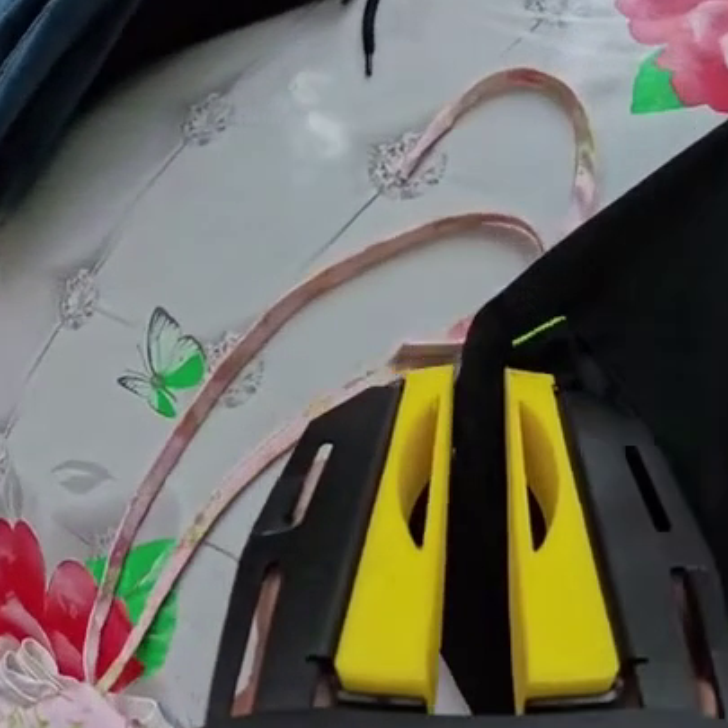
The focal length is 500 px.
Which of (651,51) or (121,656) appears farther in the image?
(121,656)

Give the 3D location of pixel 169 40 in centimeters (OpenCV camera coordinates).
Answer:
(-14.3, -21.4, 29.7)

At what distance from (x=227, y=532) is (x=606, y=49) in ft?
1.033

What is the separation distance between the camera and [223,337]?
0.255 metres

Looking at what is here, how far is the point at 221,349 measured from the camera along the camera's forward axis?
0.254 meters

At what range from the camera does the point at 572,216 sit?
0.678ft

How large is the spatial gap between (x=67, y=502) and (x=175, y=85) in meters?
0.265

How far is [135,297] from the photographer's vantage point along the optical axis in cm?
27.8

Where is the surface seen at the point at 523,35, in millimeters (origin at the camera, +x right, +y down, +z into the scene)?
(76, -177, 226)

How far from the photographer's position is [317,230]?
24.5cm

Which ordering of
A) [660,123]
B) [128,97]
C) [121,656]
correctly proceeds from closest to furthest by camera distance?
[660,123] → [121,656] → [128,97]

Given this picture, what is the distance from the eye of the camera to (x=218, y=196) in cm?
26.8

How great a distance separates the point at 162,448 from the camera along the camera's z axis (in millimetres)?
261

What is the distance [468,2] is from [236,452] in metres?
0.272

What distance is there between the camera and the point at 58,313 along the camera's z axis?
0.984ft

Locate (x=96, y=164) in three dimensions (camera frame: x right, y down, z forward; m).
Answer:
(-0.186, -0.131, 0.309)

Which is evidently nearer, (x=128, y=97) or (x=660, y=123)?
(x=660, y=123)

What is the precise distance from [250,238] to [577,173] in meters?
0.165

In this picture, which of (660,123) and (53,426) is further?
(53,426)

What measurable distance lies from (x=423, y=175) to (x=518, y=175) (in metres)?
0.046

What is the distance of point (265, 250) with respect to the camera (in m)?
0.253

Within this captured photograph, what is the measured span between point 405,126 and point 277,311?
11.1 cm

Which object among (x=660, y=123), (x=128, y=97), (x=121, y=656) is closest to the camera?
(x=660, y=123)
